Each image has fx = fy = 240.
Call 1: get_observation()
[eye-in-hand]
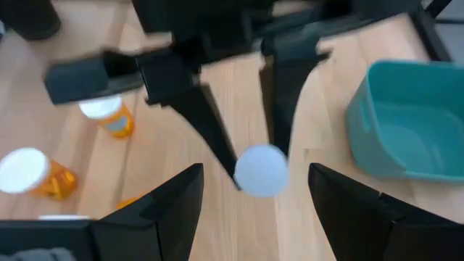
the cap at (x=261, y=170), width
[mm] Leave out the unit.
27
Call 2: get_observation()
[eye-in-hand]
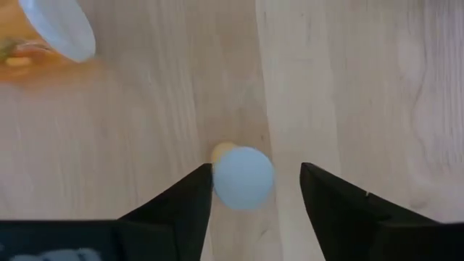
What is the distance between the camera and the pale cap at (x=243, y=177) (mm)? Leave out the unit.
98
